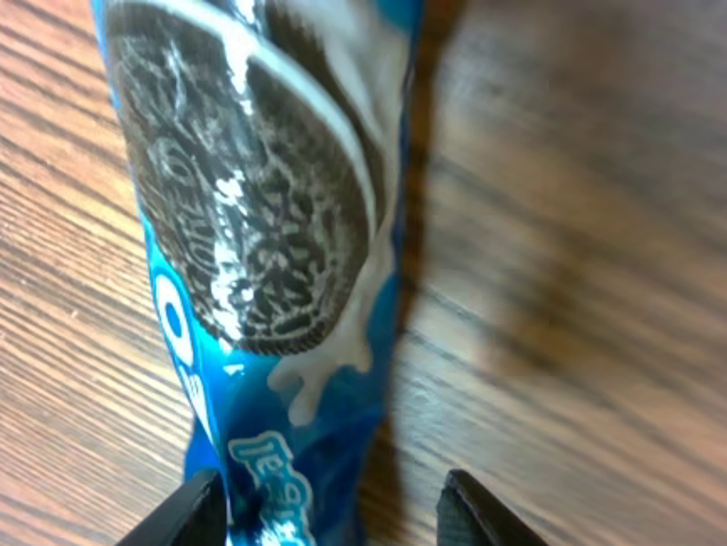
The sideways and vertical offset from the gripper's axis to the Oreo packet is 0.7 cm to the left and 6.8 cm up.
